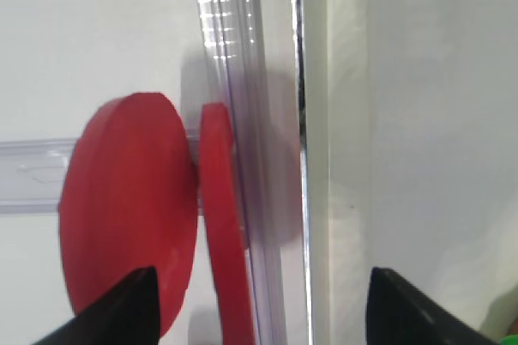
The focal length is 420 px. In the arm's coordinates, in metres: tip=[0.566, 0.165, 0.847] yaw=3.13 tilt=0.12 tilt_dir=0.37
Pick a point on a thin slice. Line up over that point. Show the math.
Thin slice: pixel (224, 257)
Spot straight below the gripper: (262, 283)
Gap right in the image ~ -0.009 m
Gap up in the image ~ 0.017 m
Image right, in the arm's axes = (cos(yaw), sin(yaw)) = (cos(3.13), sin(3.13)) = (-1.000, 0.012)
Image up, in the arm's axes = (-sin(yaw), cos(yaw)) = (-0.012, -1.000)
Move = gap right * image right + gap up * image up = -0.009 * (-1.000, 0.012) + 0.017 * (-0.012, -1.000) = (0.009, -0.017) m
Target = tip + move = (0.566, 0.165) + (0.009, -0.017) = (0.575, 0.148) m
Distance to move = sqrt(0.009**2 + (-0.017)**2) = 0.019 m
Already lined up (within 0.02 m)? 0.019 < 0.02, so yes
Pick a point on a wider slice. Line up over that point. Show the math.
Wider slice: pixel (125, 214)
Spot straight below the gripper: (262, 283)
Gap right in the image ~ -0.036 m
Gap up in the image ~ 0.023 m
Image right, in the arm's axes = (cos(yaw), sin(yaw)) = (cos(3.13), sin(3.13)) = (-1.000, 0.012)
Image up, in the arm's axes = (-sin(yaw), cos(yaw)) = (-0.012, -1.000)
Move = gap right * image right + gap up * image up = -0.036 * (-1.000, 0.012) + 0.023 * (-0.012, -1.000) = (0.036, -0.023) m
Target = tip + move = (0.566, 0.165) + (0.036, -0.023) = (0.602, 0.142) m
Distance to move = sqrt(0.036**2 + (-0.023)**2) = 0.043 m
Already lined up (within 0.02 m)? 0.043 >= 0.02, so no
